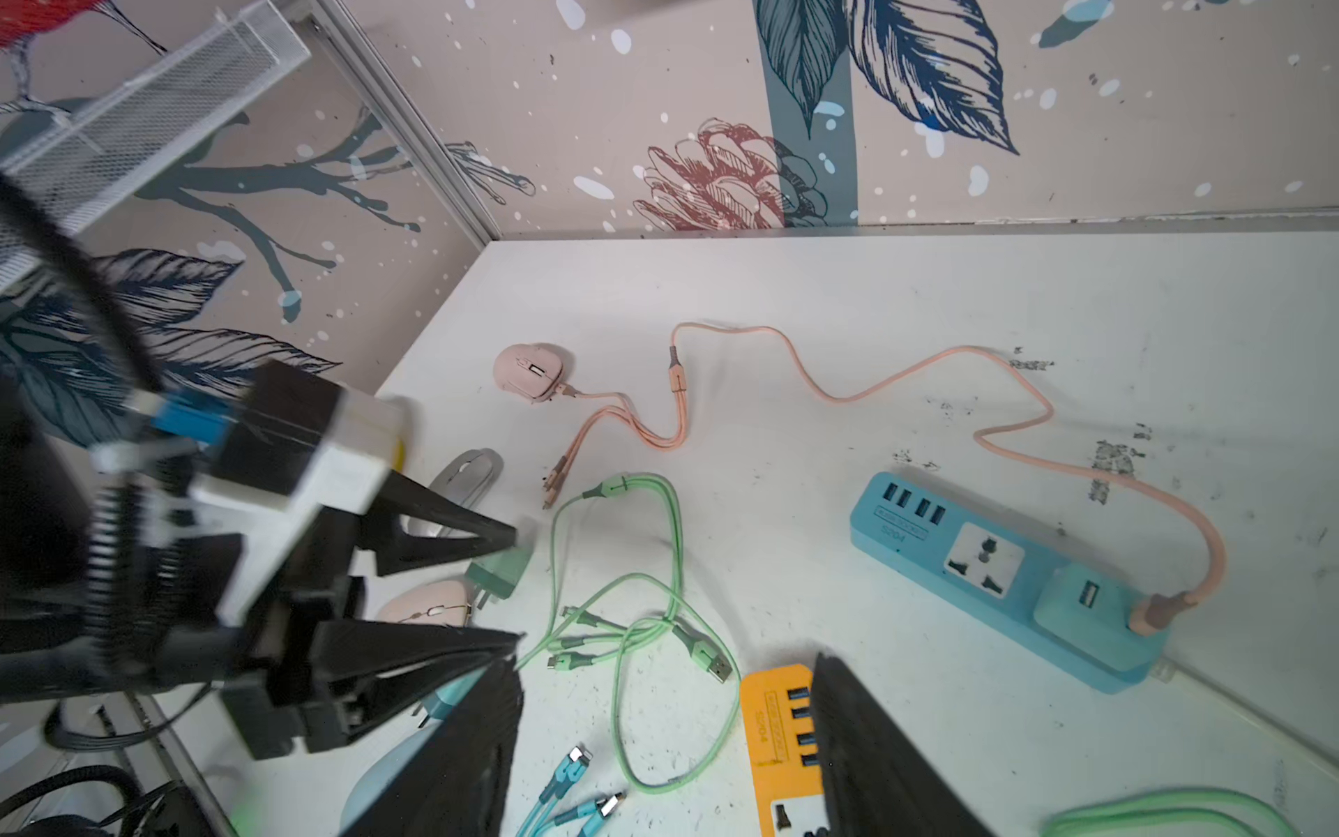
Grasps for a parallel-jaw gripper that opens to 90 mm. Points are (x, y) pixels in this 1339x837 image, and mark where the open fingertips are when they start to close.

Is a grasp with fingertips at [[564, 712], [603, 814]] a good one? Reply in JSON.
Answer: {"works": false, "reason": "blocked"}

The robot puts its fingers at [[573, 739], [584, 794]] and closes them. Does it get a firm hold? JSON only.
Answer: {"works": true}

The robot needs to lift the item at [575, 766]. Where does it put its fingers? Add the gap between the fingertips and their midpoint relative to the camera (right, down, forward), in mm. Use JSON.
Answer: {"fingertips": [[570, 718], [584, 823]], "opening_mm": 60, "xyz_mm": [-63, 235, 334]}

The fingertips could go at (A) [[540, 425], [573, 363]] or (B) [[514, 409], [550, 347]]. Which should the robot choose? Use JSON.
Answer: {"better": "B", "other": "slips"}

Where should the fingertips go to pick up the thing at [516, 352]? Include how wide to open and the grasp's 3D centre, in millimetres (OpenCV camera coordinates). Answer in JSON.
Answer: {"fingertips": [[520, 408], [568, 356]], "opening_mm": 80, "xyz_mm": [-143, -34, 557]}

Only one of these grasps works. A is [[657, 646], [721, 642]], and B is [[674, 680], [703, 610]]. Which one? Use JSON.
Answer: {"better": "B", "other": "slips"}

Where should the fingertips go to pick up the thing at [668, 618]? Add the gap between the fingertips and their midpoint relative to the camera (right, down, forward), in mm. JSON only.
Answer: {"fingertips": [[680, 669], [695, 618]], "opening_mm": 34, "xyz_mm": [17, 161, 352]}

